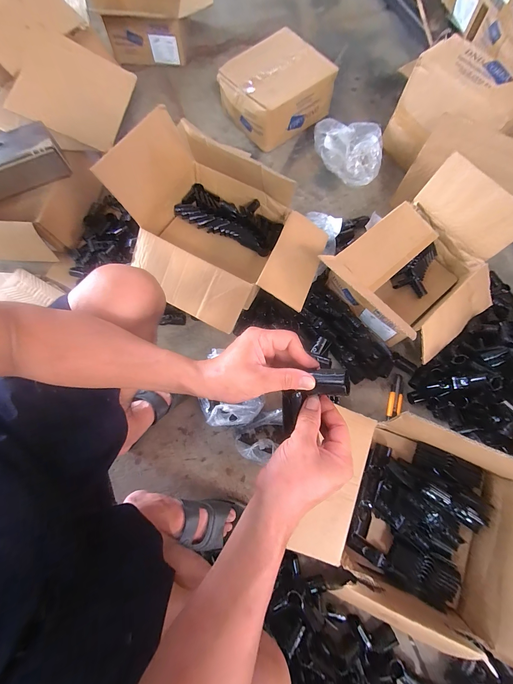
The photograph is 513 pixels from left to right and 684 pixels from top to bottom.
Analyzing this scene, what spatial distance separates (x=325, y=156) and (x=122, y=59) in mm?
1003

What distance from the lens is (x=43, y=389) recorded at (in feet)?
1.26

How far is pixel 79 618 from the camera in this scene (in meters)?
0.33

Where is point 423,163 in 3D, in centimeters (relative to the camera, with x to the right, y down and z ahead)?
(53.1, -56.8, 85.1)

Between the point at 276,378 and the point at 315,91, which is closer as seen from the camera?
the point at 276,378

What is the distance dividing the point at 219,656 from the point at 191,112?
1506 mm

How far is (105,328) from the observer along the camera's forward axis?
0.34 meters

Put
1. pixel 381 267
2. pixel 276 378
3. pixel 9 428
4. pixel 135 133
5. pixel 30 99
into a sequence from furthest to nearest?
pixel 30 99 > pixel 381 267 > pixel 135 133 > pixel 9 428 > pixel 276 378

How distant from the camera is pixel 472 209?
2.377 feet

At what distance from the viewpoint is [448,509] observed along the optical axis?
587mm

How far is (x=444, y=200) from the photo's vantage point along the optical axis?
76.1 centimetres

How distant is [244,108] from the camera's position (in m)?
0.91

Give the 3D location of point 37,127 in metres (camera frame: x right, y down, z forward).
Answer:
(-0.596, -0.583, 0.725)

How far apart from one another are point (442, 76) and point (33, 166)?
1194 millimetres

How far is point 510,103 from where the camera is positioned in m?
0.72

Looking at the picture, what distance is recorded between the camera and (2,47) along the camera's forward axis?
80.3 centimetres

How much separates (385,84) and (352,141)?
1.558ft

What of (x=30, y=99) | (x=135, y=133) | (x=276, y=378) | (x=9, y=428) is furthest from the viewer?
(x=30, y=99)

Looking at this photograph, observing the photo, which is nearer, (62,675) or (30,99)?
(62,675)

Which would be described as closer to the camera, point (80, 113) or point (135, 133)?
point (135, 133)

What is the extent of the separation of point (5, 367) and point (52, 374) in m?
0.04

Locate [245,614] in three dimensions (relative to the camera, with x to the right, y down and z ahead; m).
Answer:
(-0.010, 0.236, 0.231)

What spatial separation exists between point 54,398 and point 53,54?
1.13 metres
